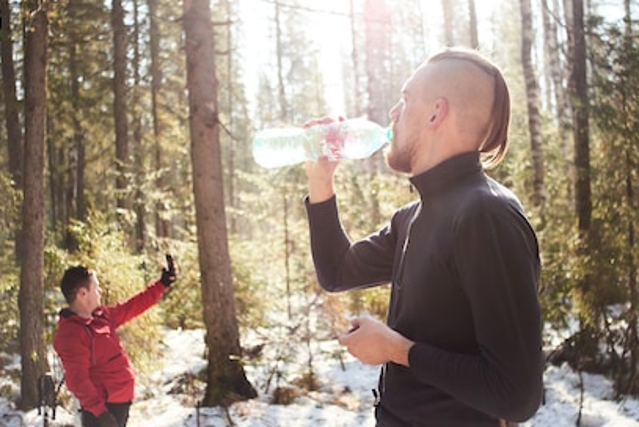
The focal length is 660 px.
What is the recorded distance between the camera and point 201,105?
29.2 ft

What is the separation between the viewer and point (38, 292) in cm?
927

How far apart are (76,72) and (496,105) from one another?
65.6ft

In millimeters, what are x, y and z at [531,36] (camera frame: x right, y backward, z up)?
(5141, -16365, 4275)

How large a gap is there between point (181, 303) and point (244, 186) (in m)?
25.0

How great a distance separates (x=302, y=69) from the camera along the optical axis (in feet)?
150

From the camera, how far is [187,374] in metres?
10.0

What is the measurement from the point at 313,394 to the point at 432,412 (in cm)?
819

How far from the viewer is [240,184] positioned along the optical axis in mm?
38230

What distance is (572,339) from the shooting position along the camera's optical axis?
988cm

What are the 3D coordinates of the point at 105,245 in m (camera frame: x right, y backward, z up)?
(-2.90, -8.96, -0.44)

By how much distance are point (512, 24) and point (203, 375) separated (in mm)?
37366

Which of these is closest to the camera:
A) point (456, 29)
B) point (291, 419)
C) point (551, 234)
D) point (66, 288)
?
point (66, 288)

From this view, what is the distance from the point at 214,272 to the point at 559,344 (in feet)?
18.9

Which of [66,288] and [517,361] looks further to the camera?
[66,288]

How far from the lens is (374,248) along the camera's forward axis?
2289mm

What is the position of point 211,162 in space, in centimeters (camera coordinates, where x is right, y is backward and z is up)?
(-146, -894, 68)

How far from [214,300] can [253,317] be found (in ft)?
9.18

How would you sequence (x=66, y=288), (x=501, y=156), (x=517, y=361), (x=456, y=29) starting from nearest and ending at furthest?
(x=517, y=361), (x=501, y=156), (x=66, y=288), (x=456, y=29)

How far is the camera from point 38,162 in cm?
934

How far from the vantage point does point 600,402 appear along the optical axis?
8.70 meters

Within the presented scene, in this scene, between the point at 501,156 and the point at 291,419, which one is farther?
the point at 291,419

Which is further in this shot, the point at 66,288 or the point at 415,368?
the point at 66,288
